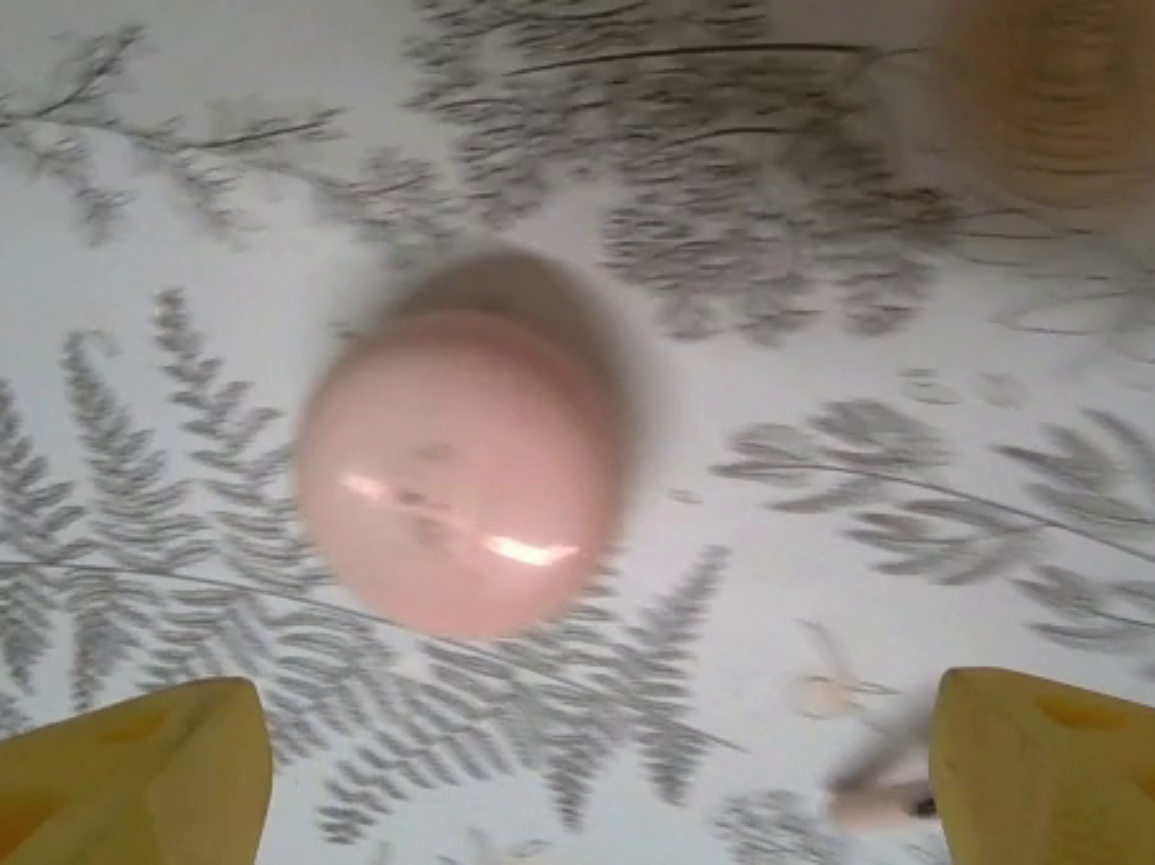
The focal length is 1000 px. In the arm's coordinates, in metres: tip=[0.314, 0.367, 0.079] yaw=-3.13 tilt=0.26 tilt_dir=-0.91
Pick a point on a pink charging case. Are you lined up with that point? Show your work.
Pink charging case: at (464, 471)
Going straight down, the gripper lands at: (660, 476)
Error right in the picture: about -0.025 m
Error up in the picture: about 0.006 m
Picture right, in the arm's axes = (cos(yaw), sin(yaw)) = (cos(-3.13), sin(-3.13)) = (-1.000, -0.012)
Picture up, in the arm's axes = (-sin(yaw), cos(yaw)) = (0.012, -1.000)
Move = error right * picture right + error up * picture up = -0.025 * (-1.000, -0.012) + 0.006 * (0.012, -1.000) = (0.025, -0.006) m
New position = tip + move = (0.314, 0.367) + (0.025, -0.006) = (0.339, 0.361) m
Distance to move = sqrt(0.025^2 + (-0.006)^2) = 0.026 m
Lined up (within 0.02 m)? 0.026 >= 0.02, so no
